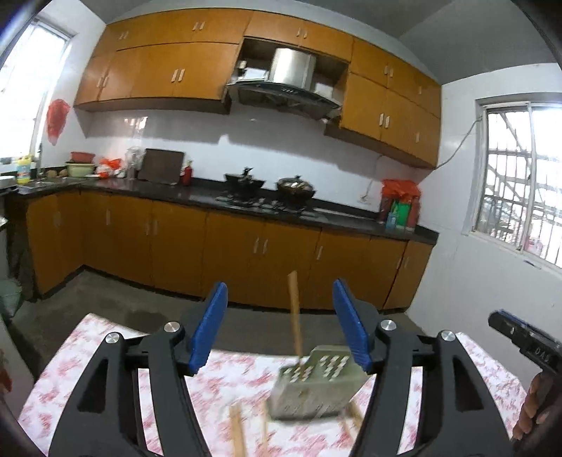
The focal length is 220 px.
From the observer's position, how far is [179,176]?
1717 millimetres

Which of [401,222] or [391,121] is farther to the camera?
[401,222]

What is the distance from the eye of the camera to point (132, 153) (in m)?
1.534

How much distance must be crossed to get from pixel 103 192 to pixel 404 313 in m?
2.859

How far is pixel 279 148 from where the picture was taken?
1.824m

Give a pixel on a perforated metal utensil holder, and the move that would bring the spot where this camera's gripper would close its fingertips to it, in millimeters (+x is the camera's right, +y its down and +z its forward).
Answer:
[316, 386], offset (48, 175, 99)

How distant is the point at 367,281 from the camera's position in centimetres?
161.5

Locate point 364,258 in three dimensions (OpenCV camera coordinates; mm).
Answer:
(641, 232, 1558)

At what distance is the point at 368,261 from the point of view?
156.9 centimetres

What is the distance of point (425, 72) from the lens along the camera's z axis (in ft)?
4.771

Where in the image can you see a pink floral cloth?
(65, 370)

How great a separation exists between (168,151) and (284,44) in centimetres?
135.0

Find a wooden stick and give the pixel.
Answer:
(294,316)

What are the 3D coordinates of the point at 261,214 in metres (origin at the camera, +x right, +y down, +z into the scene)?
(-0.119, -0.086, 1.370)

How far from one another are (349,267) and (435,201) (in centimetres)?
112.1

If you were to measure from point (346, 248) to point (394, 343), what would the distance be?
1514 millimetres

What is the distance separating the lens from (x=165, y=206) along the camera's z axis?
127.1cm

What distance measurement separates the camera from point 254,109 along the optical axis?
1.710 metres

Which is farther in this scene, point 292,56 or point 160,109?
point 160,109

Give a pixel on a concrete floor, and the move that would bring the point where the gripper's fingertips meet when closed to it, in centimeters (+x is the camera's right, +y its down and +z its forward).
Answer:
(105,299), offset (-125.6, 47.3, 98.3)

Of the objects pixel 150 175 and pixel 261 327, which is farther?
pixel 150 175
